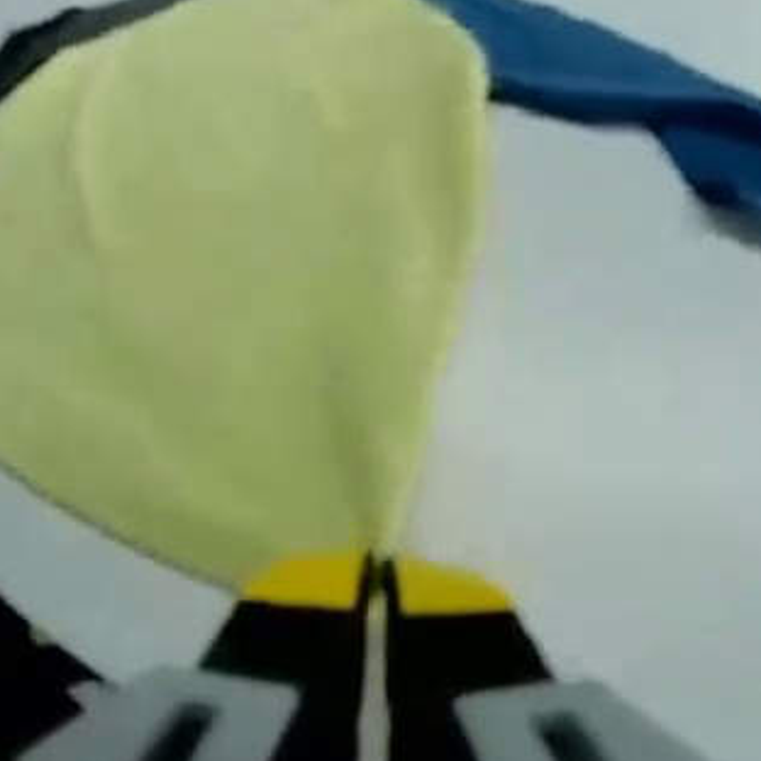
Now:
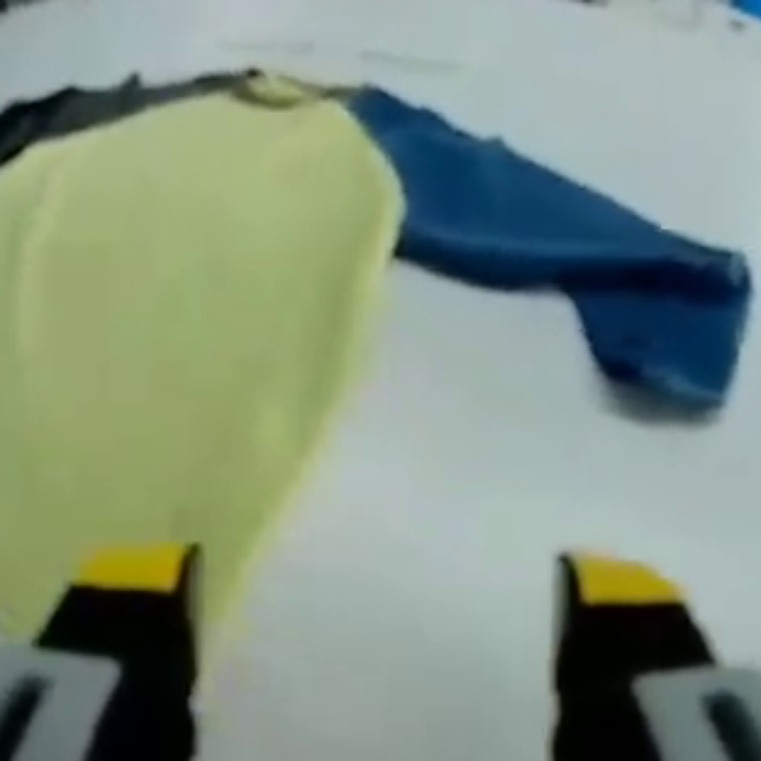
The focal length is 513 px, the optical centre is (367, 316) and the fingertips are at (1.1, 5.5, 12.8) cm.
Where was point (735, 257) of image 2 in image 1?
out of view
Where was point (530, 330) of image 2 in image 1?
[625, 161]
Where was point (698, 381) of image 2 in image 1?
out of view
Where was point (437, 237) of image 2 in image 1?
[523, 82]
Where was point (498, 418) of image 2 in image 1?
[623, 242]
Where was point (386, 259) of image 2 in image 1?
[483, 105]
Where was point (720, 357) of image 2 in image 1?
out of view
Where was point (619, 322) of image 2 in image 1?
[704, 155]
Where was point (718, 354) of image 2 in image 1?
out of view
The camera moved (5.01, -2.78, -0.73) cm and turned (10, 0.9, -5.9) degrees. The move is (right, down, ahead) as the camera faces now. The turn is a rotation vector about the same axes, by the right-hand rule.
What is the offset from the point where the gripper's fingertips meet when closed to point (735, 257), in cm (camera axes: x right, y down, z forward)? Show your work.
Same point in image 1: out of view, so can't triangulate
Estimated depth ≈ 23.3 cm
Right of the camera ≈ 20.6 cm
Down from the camera ≈ -3.4 cm
From the fingertips = (right, down, depth) - fingertips = (20.6, -3.4, 23.3) - (1.1, 5.5, 12.8) = (19.5, -8.9, 10.5) cm
If I closed now, would that point be between the fingertips? no
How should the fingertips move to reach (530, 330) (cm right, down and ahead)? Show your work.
Same point in image 1: (625, 161)
Lens distortion: too large to triangulate
Estimated depth ≈ 22.6 cm
Right of the camera ≈ 7.4 cm
Down from the camera ≈ 0.6 cm
From the fingertips = (right, down, depth) - fingertips = (7.4, 0.6, 22.6) - (1.1, 5.5, 12.8) = (6.3, -4.9, 9.8) cm
If I closed now, would that point be between the fingertips? no
